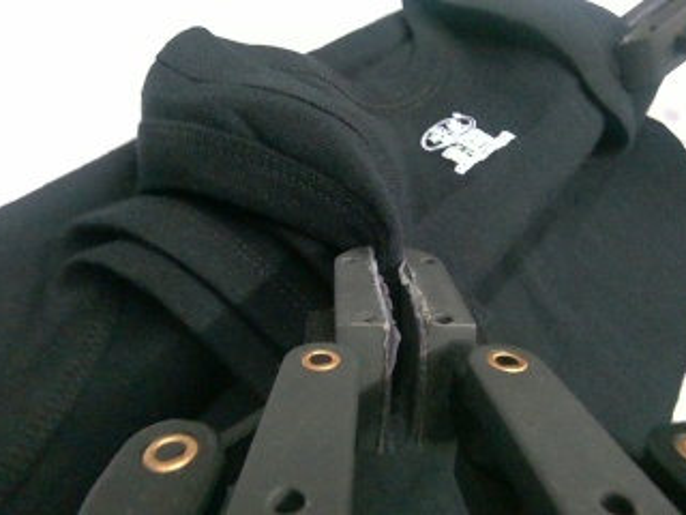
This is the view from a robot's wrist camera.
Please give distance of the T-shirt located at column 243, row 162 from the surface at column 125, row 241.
3.2 cm.

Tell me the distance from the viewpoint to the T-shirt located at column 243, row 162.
10.4 cm.

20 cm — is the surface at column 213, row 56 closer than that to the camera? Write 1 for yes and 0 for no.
1

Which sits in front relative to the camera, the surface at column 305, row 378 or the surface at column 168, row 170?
The surface at column 305, row 378.

